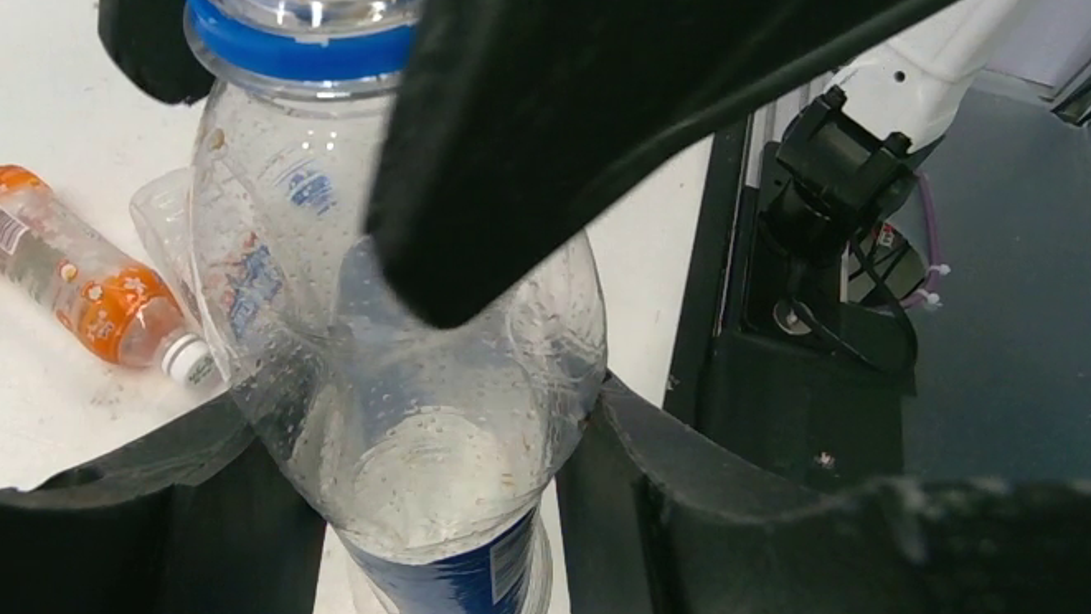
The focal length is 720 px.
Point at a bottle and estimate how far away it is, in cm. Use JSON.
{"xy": [5, 218], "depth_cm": 46.7}
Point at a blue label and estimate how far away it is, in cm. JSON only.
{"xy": [458, 595], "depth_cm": 11.6}
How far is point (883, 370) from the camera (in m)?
0.51
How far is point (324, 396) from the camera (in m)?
0.09
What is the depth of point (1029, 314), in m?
0.55
